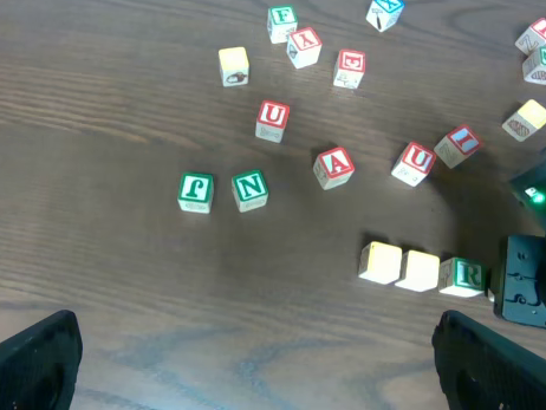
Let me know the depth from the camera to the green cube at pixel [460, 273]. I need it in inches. 14.0
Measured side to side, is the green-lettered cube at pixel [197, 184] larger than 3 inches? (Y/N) N
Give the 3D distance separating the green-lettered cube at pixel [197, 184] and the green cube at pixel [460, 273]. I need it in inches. 10.3
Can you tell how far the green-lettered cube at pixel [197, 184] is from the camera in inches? 14.8
